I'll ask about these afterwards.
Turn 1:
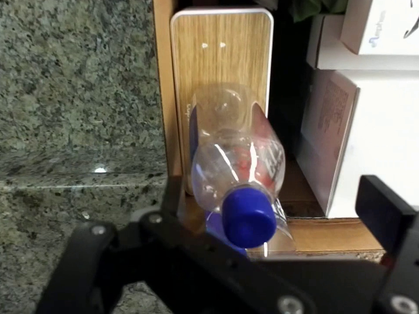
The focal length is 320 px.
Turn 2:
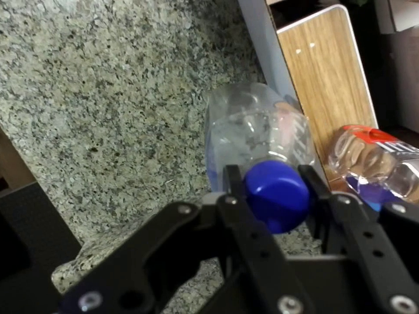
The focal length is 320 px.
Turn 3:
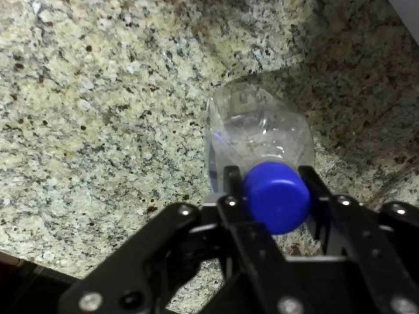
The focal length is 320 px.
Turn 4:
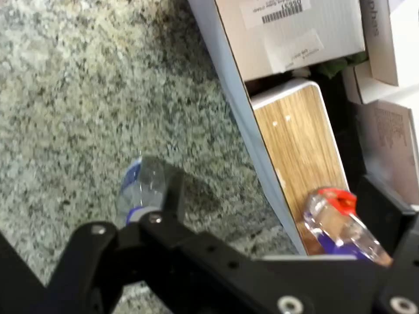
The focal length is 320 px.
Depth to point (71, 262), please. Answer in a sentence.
It's roughly 92 mm from the lens.
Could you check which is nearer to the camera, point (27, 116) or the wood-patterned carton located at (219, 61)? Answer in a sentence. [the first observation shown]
The nearer one is the wood-patterned carton located at (219, 61).
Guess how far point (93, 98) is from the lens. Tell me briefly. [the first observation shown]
499 mm from the camera.
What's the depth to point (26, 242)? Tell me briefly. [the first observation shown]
Looks like 483 mm.
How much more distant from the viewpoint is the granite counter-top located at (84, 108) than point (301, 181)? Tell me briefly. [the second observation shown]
412 mm, approximately.
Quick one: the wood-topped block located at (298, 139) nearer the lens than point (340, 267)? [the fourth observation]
no
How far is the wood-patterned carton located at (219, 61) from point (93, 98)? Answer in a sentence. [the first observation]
They're about 269 mm apart.
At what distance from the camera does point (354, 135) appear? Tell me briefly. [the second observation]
Approximately 358 mm.
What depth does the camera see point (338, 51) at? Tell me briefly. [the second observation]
Somewhere near 365 mm.
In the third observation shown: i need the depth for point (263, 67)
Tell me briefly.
Maybe 325 mm.
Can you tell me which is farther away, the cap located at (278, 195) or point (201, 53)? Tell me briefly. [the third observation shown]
Farther: point (201, 53)
